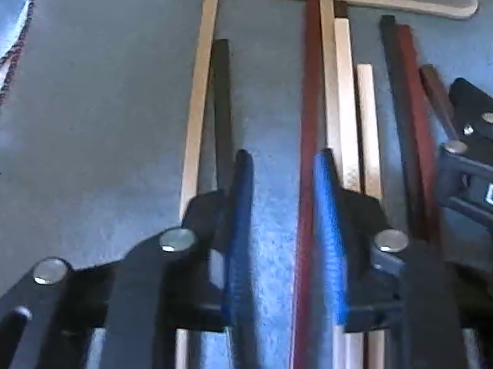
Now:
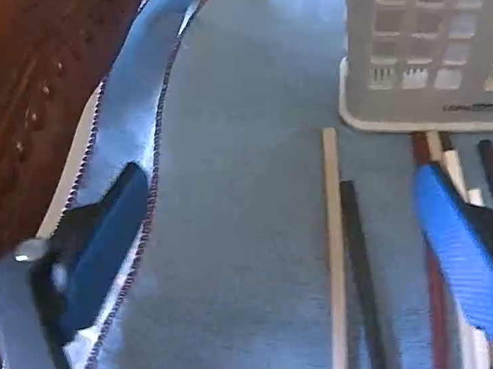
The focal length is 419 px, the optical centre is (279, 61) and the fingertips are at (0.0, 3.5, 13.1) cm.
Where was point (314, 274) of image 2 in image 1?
[172, 136]
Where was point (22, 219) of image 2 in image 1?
out of view
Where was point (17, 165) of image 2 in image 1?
out of view
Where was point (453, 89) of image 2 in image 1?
out of view
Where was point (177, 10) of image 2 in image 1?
out of view
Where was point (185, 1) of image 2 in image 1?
out of view
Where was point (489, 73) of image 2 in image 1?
out of view
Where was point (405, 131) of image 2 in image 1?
out of view
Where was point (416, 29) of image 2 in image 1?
out of view
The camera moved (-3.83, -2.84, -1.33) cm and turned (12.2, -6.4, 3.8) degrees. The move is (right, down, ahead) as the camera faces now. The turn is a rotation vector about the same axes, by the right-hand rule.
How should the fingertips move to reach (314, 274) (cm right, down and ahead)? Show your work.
Same point in image 1: (172, 136)
Lens distortion: too large to triangulate
Estimated depth: about 16.9 cm
Right of the camera: about 1.5 cm
Down from the camera: about 9.5 cm
Offset = (right, down, depth) - fingertips = (1.5, 9.5, 16.9) - (0.0, 3.5, 13.1) = (1.5, 6.0, 3.8) cm
Would the fingertips close on that exact spot? no
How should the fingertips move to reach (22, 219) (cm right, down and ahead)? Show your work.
Same point in image 1: out of view, so can't triangulate
Estimated depth: about 12.2 cm
Right of the camera: about -9.3 cm
Down from the camera: about 5.7 cm
Offset = (right, down, depth) - fingertips = (-9.3, 5.7, 12.2) - (0.0, 3.5, 13.1) = (-9.3, 2.2, -0.9) cm
Would the fingertips close on that exact spot? no
